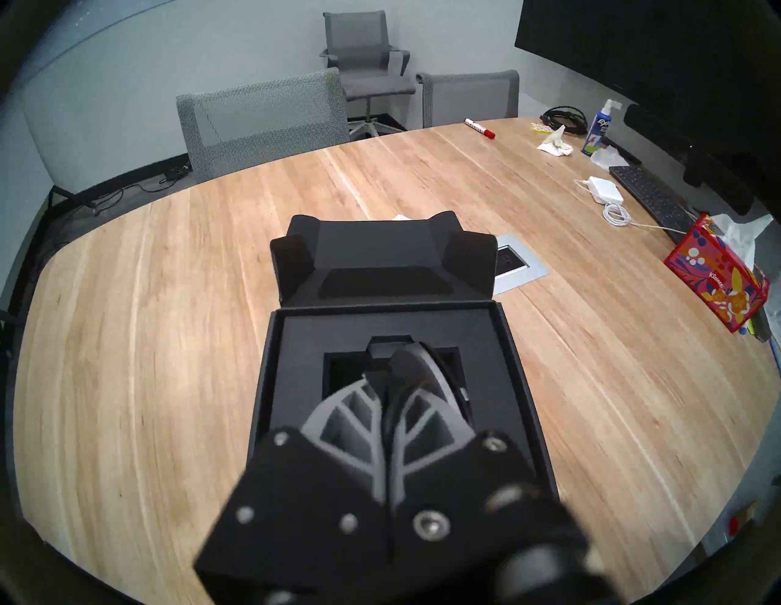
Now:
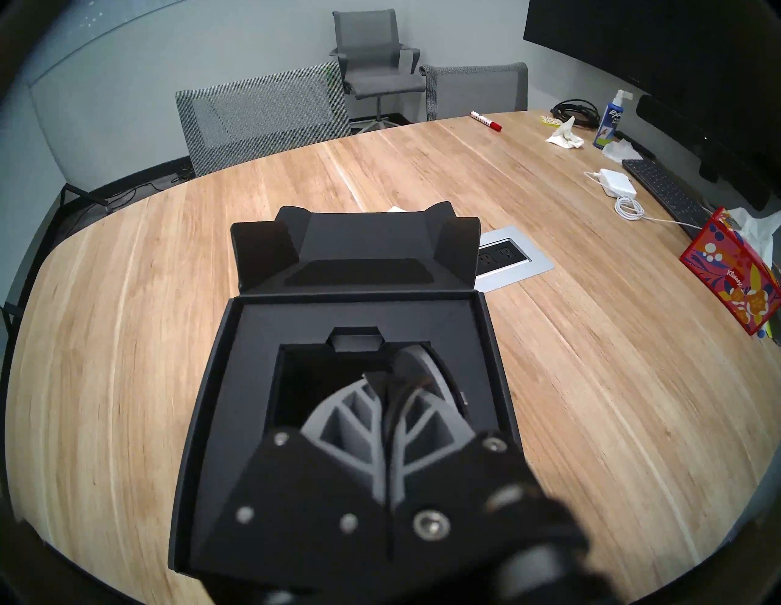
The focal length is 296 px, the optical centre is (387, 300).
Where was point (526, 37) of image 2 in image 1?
[517, 44]
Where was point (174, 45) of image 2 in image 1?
[163, 45]
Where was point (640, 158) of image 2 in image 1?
[626, 164]
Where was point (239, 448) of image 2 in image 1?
hidden
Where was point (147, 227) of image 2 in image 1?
[152, 235]
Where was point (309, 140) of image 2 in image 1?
[307, 143]
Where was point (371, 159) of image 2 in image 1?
[372, 167]
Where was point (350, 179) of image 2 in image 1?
[354, 187]
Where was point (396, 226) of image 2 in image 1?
[405, 235]
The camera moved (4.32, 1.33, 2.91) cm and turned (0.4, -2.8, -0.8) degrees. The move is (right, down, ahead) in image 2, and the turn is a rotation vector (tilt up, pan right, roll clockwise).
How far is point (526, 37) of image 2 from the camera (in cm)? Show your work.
Same point in image 1: (517, 44)
Lens distortion: too large to triangulate
Depth by eye ≈ 95.5 cm
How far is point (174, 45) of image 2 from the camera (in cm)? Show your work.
Same point in image 1: (163, 45)
Lens distortion: too large to triangulate
Depth by eye ≈ 144.3 cm
